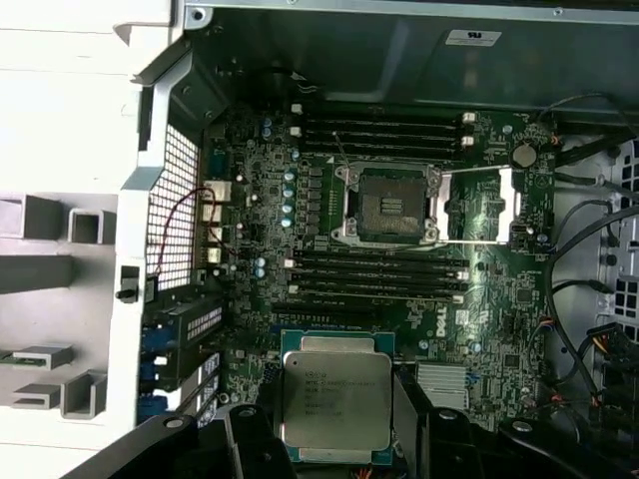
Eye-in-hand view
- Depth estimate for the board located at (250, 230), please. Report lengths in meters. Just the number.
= 0.355
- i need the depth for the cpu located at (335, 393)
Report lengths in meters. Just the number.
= 0.155
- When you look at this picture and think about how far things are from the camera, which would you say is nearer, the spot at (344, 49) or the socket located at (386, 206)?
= spot at (344, 49)
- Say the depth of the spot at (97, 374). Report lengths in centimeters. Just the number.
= 36.4
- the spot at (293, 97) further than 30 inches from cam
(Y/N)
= N
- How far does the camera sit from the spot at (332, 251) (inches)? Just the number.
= 13.8
